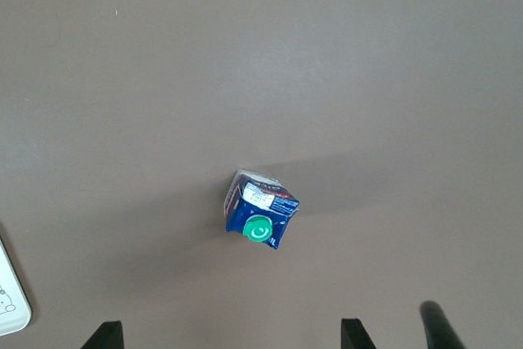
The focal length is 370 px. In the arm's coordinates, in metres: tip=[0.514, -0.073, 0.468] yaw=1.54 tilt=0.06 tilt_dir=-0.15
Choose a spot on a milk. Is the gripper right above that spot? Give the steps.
Milk: at (260, 211)
Where the gripper would land: (246, 201)
Gap right in the picture ≈ 0.016 m
Gap up in the picture ≈ -0.013 m
Picture right, in the arm's axes = (cos(yaw), sin(yaw)) = (cos(1.54), sin(1.54)) = (0.031, 1.000)
Picture up, in the arm's axes = (-sin(yaw), cos(yaw)) = (-1.000, 0.031)
Move = gap right * picture right + gap up * picture up = 0.016 * (0.031, 1.000) + (-0.013) * (-1.000, 0.031) = (0.013, 0.016) m
Target = tip + move = (0.514, -0.073) + (0.013, 0.016) = (0.527, -0.057) m
Distance to move = sqrt(0.013^2 + 0.016^2) = 0.021 m
Lined up (within 0.02 m)? 0.021 >= 0.02, so no
